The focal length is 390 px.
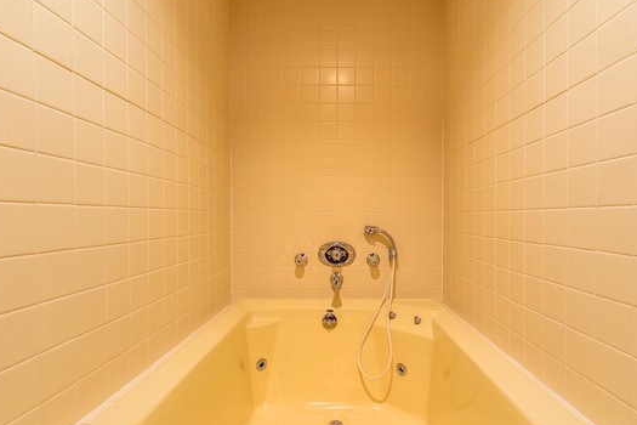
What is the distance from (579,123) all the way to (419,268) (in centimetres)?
123

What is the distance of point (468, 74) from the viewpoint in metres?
1.58

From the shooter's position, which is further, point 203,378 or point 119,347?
point 203,378

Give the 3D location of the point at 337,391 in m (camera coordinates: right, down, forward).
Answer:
(0.09, 0.80, 1.73)

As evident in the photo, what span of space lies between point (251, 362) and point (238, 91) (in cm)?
131

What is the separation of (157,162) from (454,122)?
1.28 m

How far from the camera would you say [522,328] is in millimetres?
1089

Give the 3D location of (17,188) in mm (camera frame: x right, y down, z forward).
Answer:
(-499, -39, 676)

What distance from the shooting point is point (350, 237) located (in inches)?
77.9

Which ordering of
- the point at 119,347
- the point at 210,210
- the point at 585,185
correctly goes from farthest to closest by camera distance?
1. the point at 210,210
2. the point at 119,347
3. the point at 585,185

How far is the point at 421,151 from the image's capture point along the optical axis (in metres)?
1.98

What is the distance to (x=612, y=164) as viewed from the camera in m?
0.73

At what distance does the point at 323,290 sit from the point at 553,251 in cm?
122

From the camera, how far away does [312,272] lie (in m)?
1.99

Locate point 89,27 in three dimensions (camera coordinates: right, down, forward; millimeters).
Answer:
(-491, -396, 877)

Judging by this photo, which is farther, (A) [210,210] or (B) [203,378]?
(A) [210,210]

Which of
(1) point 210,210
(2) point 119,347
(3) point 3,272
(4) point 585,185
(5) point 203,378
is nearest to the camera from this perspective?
(3) point 3,272

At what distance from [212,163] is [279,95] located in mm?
541

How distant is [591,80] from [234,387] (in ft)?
4.65

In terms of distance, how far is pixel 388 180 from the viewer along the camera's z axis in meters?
1.98

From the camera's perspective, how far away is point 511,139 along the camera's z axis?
118cm

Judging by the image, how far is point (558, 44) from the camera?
93 cm

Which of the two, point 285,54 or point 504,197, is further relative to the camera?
point 285,54
